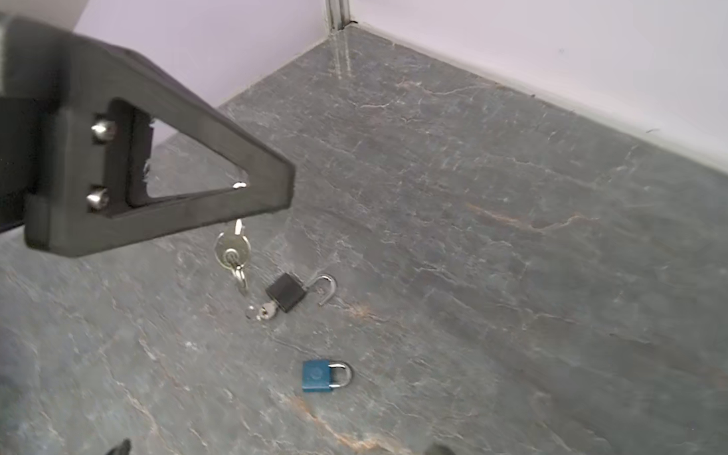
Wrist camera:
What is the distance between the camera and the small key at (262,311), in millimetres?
about 442 mm
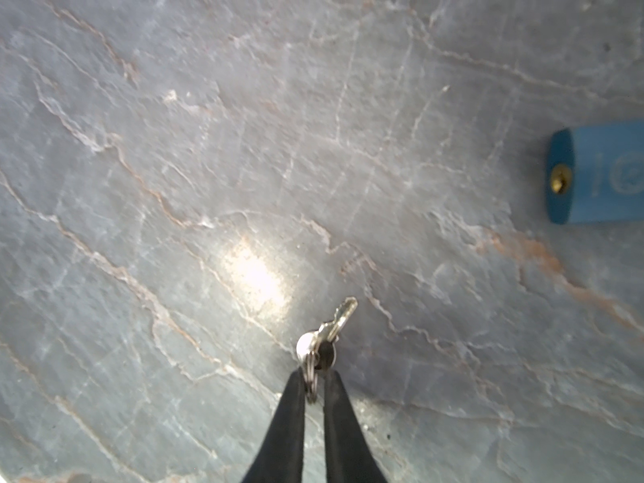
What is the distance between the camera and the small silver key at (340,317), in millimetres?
about 99 mm
